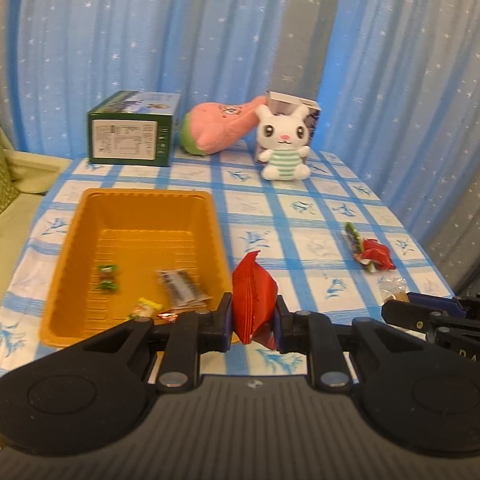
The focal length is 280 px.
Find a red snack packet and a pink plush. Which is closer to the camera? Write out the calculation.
Red snack packet: pixel (253, 295), depth ≈ 12.5 cm
Pink plush: pixel (218, 127), depth ≈ 63.7 cm
Comparison: 12.5 < 63.7
Answer: red snack packet
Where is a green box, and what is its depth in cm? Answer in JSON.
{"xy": [133, 135], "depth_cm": 54.7}
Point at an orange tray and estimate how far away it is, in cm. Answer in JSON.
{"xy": [77, 229], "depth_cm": 32.5}
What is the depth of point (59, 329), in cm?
22.7
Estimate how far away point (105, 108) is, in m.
0.53
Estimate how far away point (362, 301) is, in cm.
42.1
